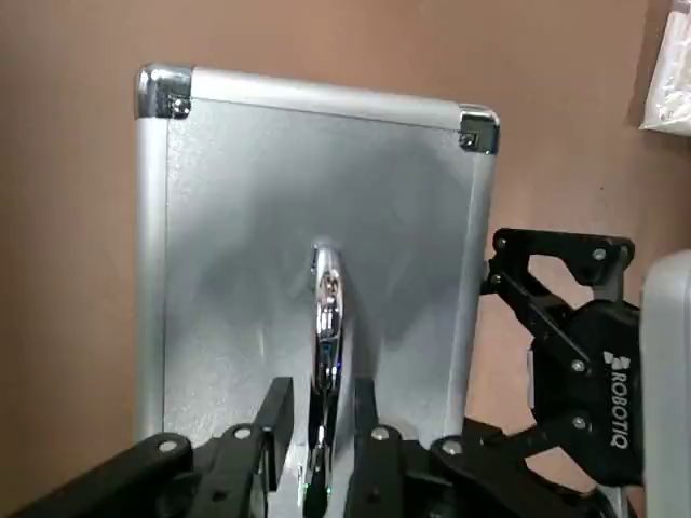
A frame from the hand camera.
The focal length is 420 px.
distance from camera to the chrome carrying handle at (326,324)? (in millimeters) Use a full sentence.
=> The distance between the lens and the chrome carrying handle at (326,324) is 140 mm.
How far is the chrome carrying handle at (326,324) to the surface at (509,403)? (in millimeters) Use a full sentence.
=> The real-world distance between the chrome carrying handle at (326,324) and the surface at (509,403) is approximately 322 mm.
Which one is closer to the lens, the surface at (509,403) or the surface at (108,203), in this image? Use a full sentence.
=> The surface at (509,403) and the surface at (108,203) differ in depth, and the closer of them is the surface at (108,203).
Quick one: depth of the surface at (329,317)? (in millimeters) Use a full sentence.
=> The surface at (329,317) lies at roughly 141 mm from the camera.
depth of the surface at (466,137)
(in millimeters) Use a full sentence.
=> In camera coordinates, the surface at (466,137) has a depth of 188 mm.
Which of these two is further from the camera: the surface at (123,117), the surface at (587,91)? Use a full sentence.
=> Depth comparison of the surface at (123,117) and the surface at (587,91): the farther is the surface at (587,91).
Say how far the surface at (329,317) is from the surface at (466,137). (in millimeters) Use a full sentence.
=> The distance of the surface at (329,317) from the surface at (466,137) is about 107 mm.
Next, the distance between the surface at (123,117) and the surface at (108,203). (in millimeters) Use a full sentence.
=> The direct distance between the surface at (123,117) and the surface at (108,203) works out to 64 mm.
